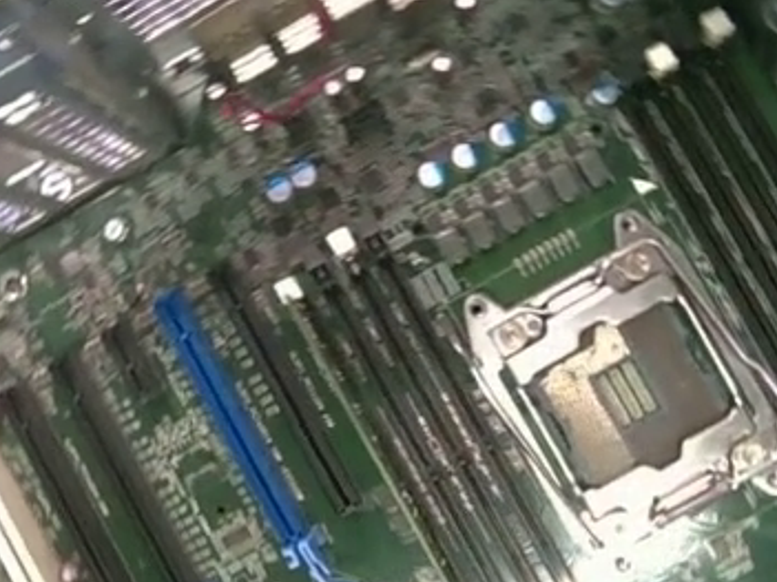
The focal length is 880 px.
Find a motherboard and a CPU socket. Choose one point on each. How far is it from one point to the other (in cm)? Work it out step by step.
Motherboard: at (494, 299), depth ≈ 28.3 cm
CPU socket: at (623, 377), depth ≈ 28.0 cm
Difference in the image plane ≈ 4.8 cm
Depth difference = 28.3 - 28.0 = 0.3 cm
Total distance = √(difference in the image plane² + depth difference²) = √(4.8² + 0.3²) = 4.8 cm
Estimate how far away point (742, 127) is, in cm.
28.0
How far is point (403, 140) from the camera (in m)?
0.29
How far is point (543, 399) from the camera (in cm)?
28.1
